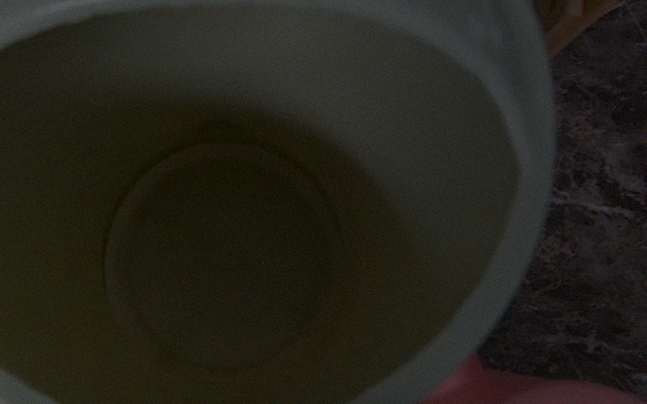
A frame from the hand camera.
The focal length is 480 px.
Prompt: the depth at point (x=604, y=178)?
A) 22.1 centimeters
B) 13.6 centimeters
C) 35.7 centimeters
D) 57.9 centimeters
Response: C

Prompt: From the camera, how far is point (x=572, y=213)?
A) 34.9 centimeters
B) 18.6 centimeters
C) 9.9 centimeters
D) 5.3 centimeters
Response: A

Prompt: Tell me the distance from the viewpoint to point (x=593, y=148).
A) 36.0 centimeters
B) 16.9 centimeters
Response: A

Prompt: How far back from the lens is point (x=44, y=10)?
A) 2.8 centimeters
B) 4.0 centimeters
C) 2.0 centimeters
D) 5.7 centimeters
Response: D

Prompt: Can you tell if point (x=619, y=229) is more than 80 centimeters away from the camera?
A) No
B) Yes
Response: A

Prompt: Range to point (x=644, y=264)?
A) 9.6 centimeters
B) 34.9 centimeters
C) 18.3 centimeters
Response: B

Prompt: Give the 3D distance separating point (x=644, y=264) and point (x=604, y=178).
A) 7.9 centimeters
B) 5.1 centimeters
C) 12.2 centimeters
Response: B

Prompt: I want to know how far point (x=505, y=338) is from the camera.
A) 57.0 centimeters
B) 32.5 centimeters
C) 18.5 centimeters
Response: B

